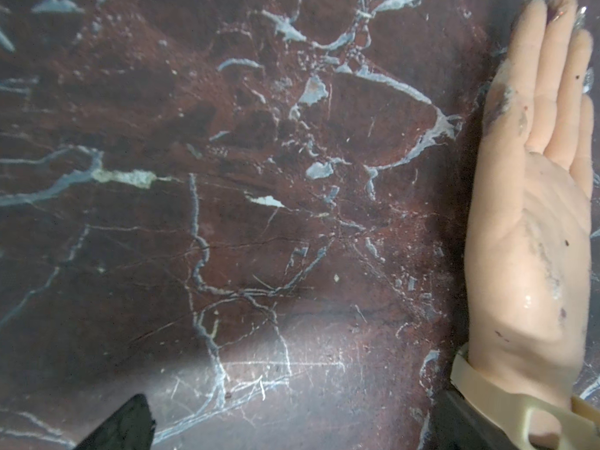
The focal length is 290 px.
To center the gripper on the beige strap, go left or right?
Right
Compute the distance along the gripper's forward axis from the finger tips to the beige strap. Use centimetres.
0.6 cm
